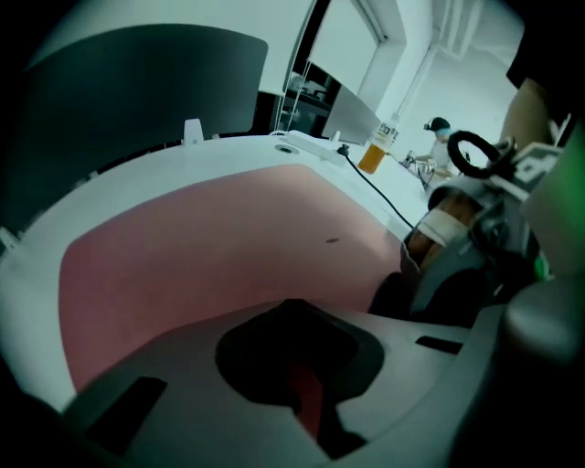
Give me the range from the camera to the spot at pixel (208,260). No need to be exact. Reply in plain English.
Its depth is about 10 cm.
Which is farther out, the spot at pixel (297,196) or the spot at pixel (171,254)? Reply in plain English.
The spot at pixel (297,196) lies farther out.
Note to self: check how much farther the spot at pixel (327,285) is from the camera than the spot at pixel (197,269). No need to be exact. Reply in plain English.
About 2 cm.
